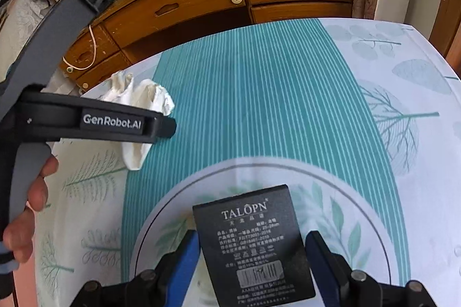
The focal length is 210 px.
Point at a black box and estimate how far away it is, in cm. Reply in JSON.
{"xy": [252, 251], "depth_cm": 11.6}
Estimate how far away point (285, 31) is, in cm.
21.5
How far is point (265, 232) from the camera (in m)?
0.118
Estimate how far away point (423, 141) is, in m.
0.135
